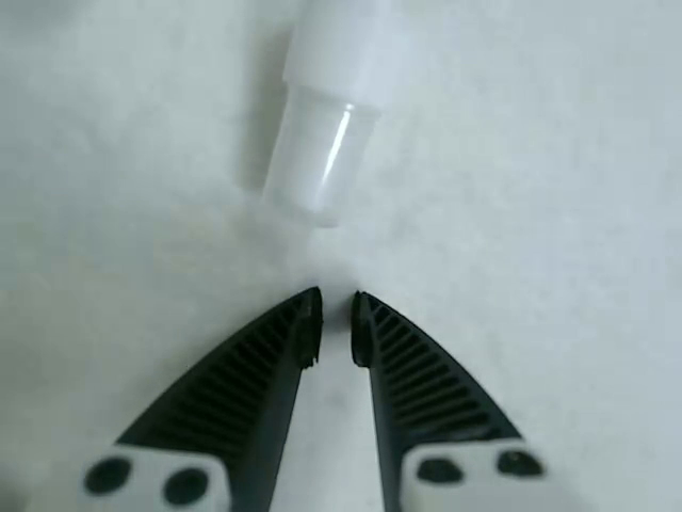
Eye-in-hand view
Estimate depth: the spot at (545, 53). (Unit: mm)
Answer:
136 mm.
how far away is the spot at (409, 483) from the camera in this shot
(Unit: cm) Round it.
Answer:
8 cm.
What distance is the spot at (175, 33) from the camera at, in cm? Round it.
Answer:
11 cm.
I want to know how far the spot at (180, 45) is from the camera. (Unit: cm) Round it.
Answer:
12 cm.
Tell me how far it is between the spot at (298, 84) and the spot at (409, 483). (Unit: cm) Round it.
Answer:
8 cm.
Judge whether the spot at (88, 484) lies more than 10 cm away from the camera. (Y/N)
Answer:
N.
